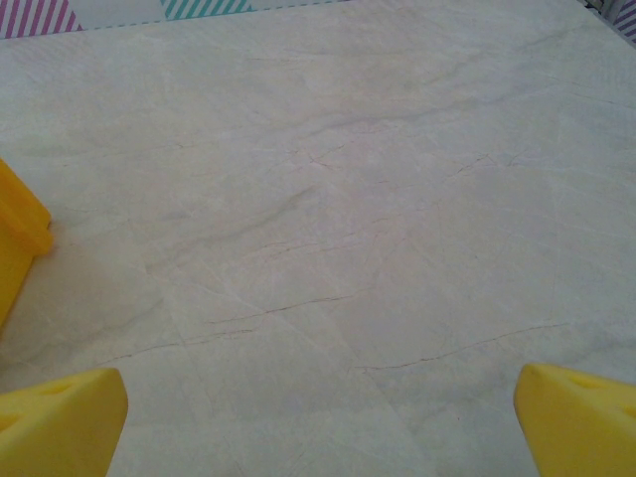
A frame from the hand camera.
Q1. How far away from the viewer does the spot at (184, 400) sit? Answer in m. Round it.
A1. 0.15 m

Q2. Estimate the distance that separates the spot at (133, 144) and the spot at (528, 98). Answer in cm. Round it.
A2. 26 cm

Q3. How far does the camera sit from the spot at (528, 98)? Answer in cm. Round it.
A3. 25 cm

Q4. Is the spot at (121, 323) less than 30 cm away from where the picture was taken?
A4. yep

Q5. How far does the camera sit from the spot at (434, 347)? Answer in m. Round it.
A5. 0.16 m

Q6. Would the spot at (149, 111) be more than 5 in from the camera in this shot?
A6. yep

